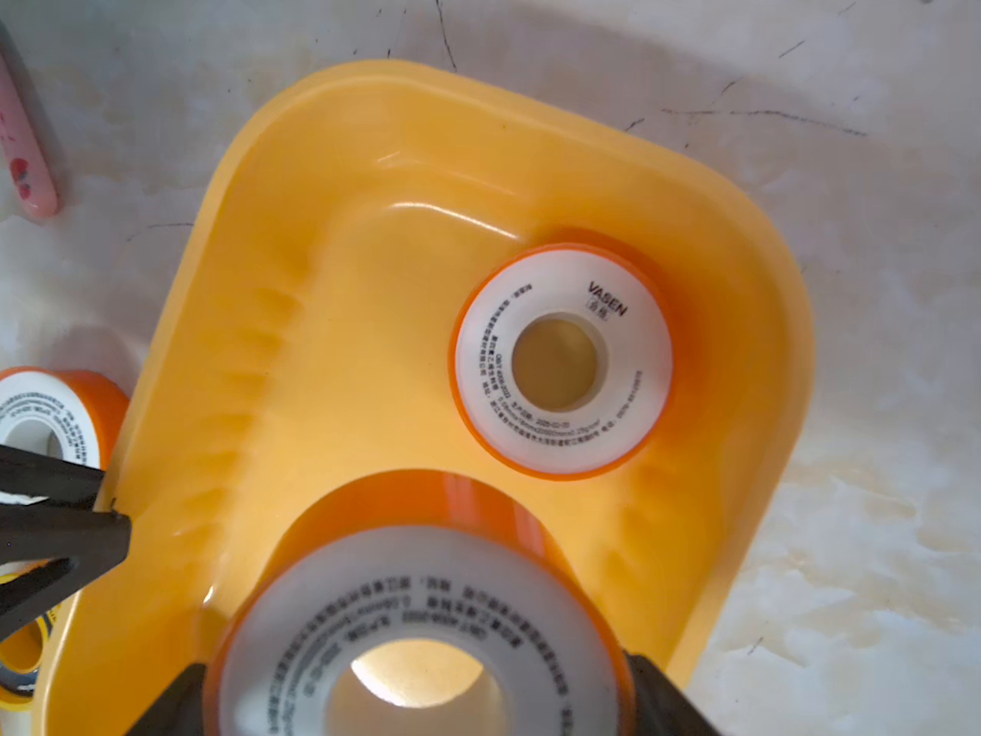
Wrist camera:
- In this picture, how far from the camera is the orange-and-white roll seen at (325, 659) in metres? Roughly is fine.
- About 0.07 metres
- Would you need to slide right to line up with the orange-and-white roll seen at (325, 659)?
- No
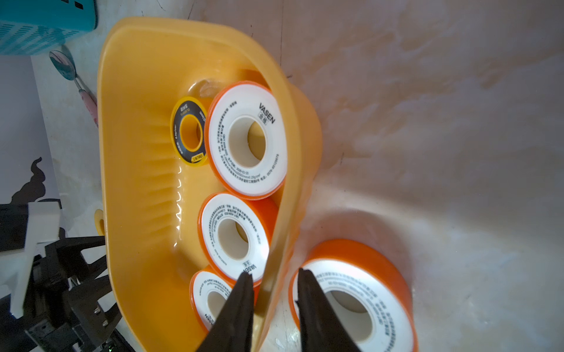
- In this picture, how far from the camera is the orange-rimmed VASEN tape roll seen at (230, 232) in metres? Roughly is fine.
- About 0.17 metres
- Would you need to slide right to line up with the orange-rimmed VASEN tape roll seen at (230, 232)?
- No
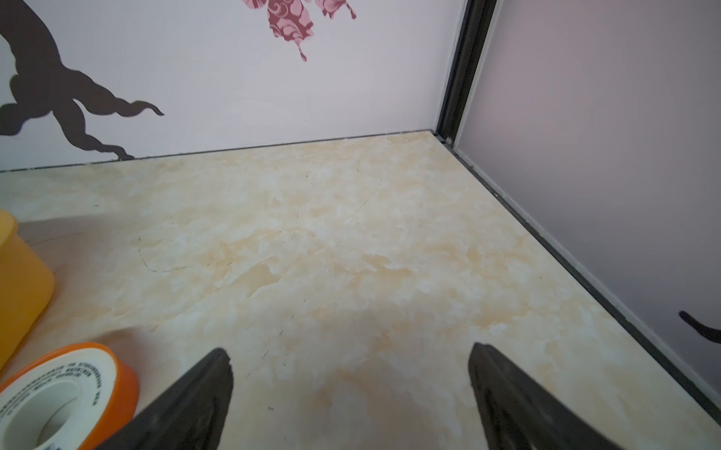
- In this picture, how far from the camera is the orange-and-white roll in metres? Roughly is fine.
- About 0.16 metres
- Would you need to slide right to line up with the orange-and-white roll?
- No
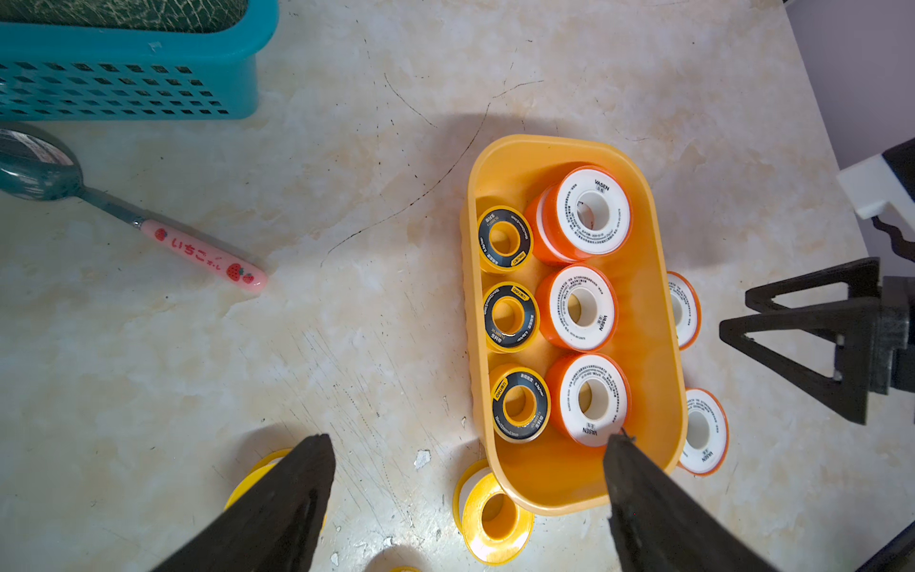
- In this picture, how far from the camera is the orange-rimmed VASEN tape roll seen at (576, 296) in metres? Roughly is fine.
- About 0.29 metres
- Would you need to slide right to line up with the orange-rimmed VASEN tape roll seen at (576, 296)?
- Yes
